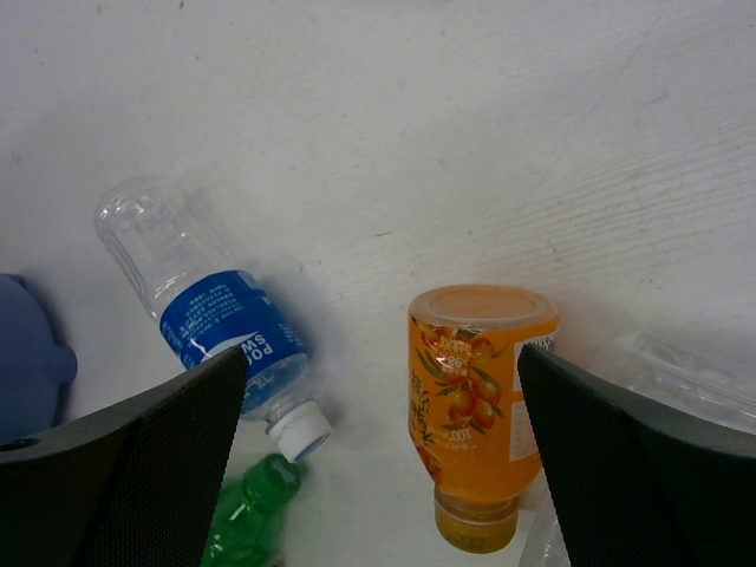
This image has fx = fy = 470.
1. After a 200 mm push forward along its pointing axis, is the end effector still shy of the blue-labelled bottle near (208, 306)? Reply YES or NO.
NO
2. Lateral offset direction of the orange bottle near (470, 431) relative to the TCP: left or right?
Right
3. Is the green bottle near (245, 528) leftward or rightward of the gripper?
Left
